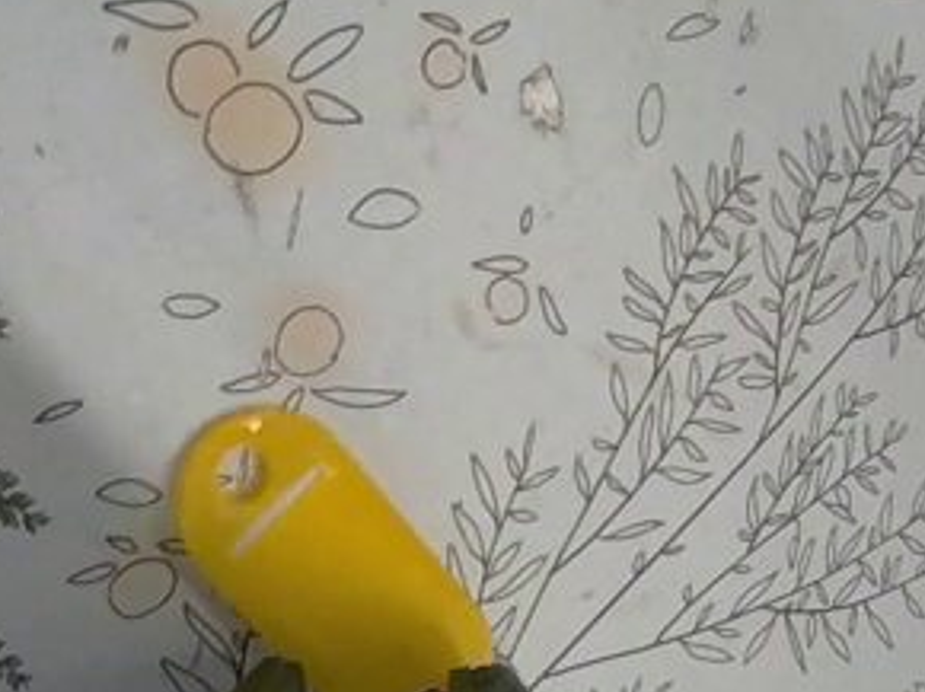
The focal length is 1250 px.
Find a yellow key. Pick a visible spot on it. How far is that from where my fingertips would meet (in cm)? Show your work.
Where the fingertips would meet: at (365, 688), depth ≈ 14.9 cm
Yellow key: at (285, 524), depth ≈ 14.2 cm
Ahead = object depth - fingertip depth = 14.2 - 14.9 = -0.7 cm
Right of the fingertips ≈ -0.9 cm
Down from the fingertips ≈ -2.0 cm
Distance = √(ahead² + right² + down²) = √((-0.7)² + (-0.9)² + (-2.0)²) = 2.3 cm
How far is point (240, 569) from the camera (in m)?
0.14
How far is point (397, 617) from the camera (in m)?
0.15
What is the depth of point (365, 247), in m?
0.14
